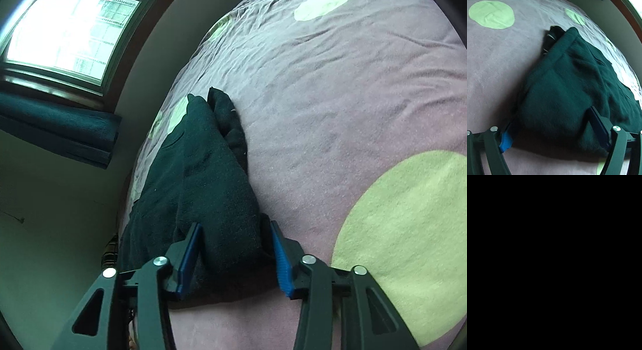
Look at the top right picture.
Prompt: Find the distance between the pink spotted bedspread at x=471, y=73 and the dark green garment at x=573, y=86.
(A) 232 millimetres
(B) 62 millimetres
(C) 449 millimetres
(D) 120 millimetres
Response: D

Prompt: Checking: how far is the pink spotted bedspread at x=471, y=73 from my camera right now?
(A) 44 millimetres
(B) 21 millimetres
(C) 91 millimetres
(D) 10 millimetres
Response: C

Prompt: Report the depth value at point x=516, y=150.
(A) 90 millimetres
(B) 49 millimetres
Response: A

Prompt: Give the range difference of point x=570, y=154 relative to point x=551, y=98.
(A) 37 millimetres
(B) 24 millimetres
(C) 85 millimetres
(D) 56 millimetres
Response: B

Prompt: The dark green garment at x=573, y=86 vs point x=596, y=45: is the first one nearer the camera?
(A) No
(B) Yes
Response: B

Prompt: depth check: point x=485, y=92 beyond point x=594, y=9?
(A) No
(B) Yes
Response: A

